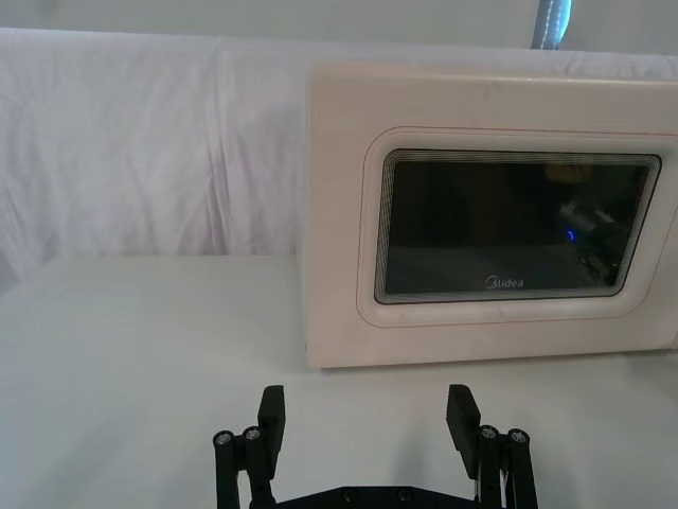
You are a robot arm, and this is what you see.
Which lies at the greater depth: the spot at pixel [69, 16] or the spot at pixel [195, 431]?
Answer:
The spot at pixel [69, 16]
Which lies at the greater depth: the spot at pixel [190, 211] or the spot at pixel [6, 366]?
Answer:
The spot at pixel [190, 211]
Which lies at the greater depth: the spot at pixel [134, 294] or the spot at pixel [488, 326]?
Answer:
The spot at pixel [134, 294]
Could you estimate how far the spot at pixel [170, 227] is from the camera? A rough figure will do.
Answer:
67 cm
